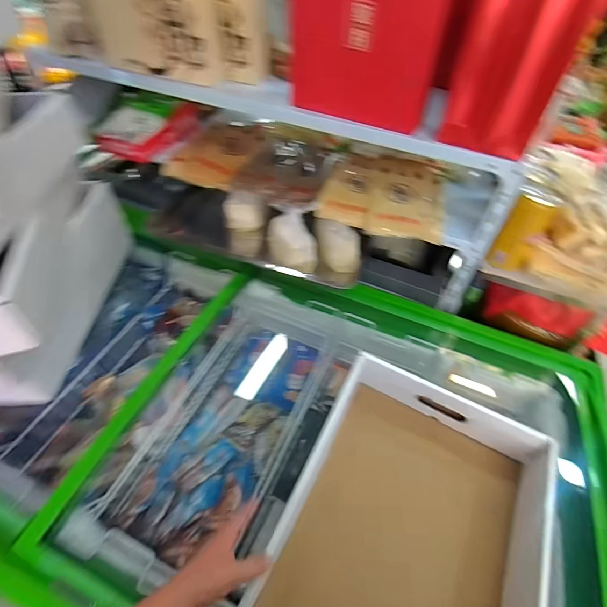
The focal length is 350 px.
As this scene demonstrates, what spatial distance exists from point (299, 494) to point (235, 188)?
2.363ft

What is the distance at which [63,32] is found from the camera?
2.800 ft

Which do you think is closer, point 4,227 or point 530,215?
point 4,227

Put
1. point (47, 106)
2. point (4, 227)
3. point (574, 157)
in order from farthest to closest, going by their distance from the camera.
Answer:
point (574, 157), point (47, 106), point (4, 227)

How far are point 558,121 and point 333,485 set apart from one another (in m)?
1.21

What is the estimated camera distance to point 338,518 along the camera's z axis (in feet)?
2.37

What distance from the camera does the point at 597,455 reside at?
2.154 ft

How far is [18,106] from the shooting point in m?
0.69

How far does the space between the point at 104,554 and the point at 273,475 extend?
1.070ft

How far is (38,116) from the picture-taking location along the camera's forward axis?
65.2 centimetres

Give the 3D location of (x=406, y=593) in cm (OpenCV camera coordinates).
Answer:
(18.4, 50.8, 64.0)

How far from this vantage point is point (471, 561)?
59.9 cm

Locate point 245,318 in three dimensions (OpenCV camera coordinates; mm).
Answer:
(-166, 39, 1052)

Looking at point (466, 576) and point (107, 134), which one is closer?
point (466, 576)

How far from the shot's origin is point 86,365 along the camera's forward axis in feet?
3.11

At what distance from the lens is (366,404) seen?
2.411 feet

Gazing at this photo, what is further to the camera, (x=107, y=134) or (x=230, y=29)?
(x=107, y=134)

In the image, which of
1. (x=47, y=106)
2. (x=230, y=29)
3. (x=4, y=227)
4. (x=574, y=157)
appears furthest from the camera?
(x=574, y=157)

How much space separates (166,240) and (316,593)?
89.1 centimetres

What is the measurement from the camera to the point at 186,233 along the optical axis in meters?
1.01

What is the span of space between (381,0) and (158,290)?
95.0 centimetres

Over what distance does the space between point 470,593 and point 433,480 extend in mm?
163

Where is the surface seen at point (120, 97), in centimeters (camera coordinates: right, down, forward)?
(-52.6, -60.0, 100.4)
